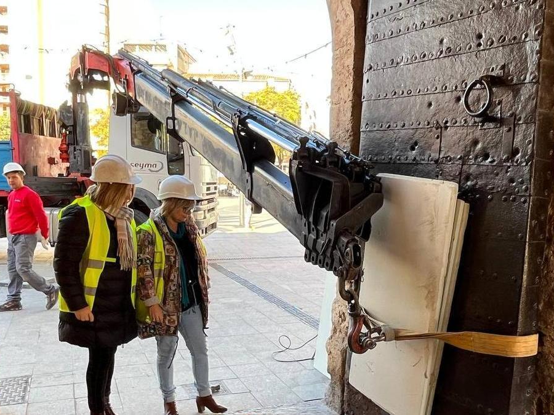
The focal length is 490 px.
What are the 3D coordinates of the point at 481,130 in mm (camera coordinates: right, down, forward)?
(961, -365, 2279)

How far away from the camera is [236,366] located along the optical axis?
14.7 feet

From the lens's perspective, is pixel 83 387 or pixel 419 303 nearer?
pixel 419 303

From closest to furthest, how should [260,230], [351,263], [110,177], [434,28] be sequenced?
[351,263], [434,28], [110,177], [260,230]

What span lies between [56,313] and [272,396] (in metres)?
3.37

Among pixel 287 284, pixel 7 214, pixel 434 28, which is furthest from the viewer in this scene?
pixel 287 284

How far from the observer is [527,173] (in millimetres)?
2089

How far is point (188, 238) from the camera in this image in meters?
3.39

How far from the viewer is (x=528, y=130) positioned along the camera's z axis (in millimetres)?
2075

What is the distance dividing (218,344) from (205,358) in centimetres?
160

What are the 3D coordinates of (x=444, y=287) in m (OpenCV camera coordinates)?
(0.80, 0.38, 2.31)

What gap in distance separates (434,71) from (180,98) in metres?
2.39

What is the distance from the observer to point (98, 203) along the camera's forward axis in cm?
300

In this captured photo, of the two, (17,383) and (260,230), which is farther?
(260,230)

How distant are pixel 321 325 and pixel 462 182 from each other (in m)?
2.38

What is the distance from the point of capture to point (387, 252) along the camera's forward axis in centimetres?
257

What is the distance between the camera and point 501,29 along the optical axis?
217 centimetres

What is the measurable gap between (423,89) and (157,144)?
6273mm

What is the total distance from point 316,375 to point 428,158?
2.52 meters

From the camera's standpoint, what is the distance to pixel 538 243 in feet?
6.98

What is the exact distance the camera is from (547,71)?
6.69 ft

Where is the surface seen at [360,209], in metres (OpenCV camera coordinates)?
(0.40, 0.01, 2.31)
